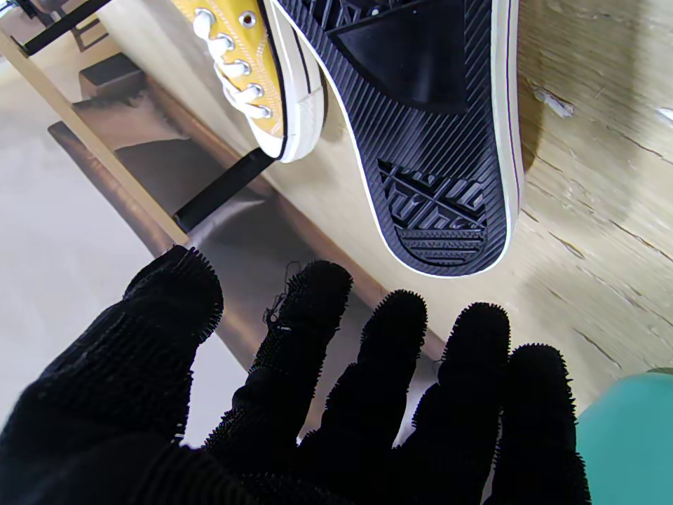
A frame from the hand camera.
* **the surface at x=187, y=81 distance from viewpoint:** 58 cm
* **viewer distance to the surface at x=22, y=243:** 61 cm
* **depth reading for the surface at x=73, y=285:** 57 cm
